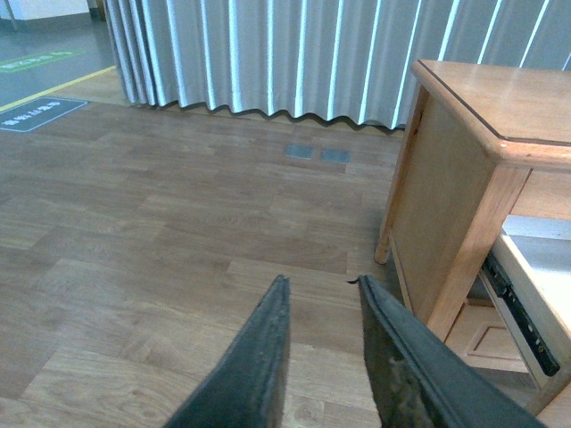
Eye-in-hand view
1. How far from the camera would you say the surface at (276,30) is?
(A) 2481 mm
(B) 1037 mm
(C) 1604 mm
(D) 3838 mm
C
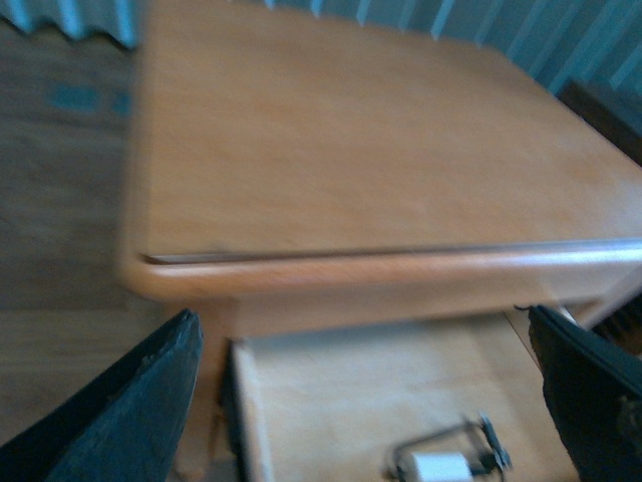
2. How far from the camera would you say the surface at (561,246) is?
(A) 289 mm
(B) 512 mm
A
